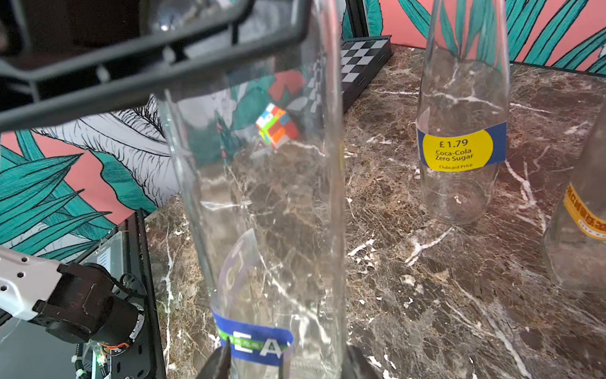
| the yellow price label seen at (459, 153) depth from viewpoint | 10.2 inches. |
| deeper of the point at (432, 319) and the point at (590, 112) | The point at (590, 112). |
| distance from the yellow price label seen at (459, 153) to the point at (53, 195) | 29.1 inches. |
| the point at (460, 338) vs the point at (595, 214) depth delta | 2.6 inches. |
